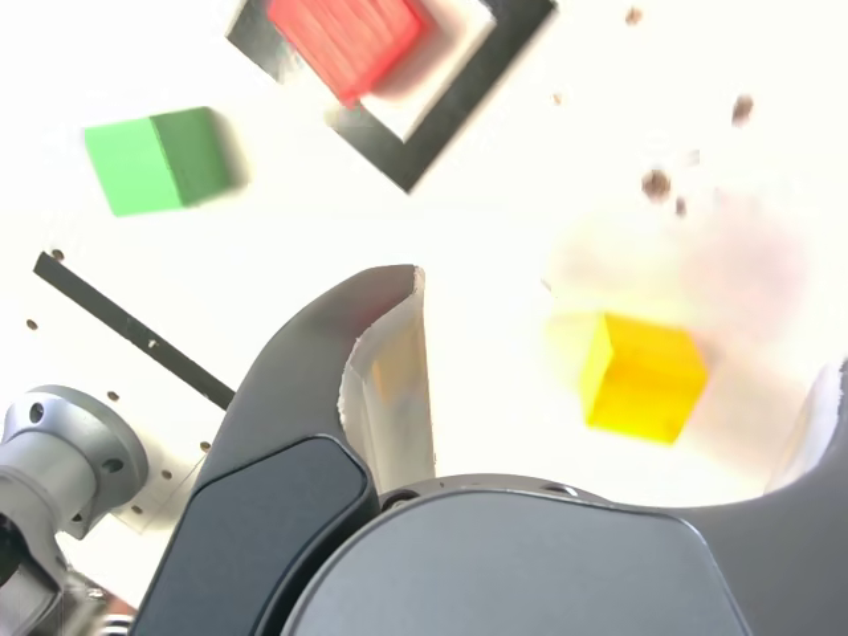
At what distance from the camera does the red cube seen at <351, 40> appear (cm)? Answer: approximately 18.0 centimetres
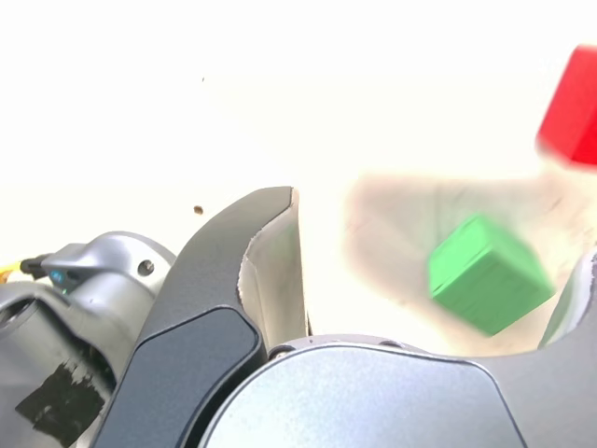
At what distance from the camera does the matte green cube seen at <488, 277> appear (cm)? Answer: approximately 17.3 centimetres
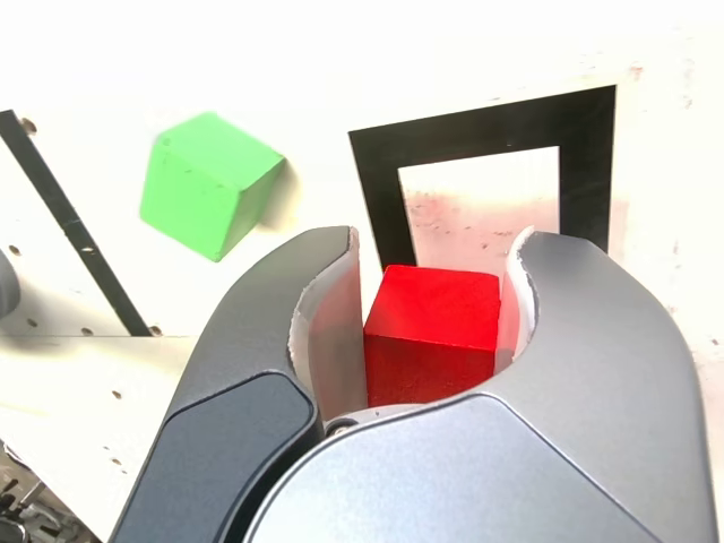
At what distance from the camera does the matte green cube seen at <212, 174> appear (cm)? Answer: approximately 16.3 centimetres
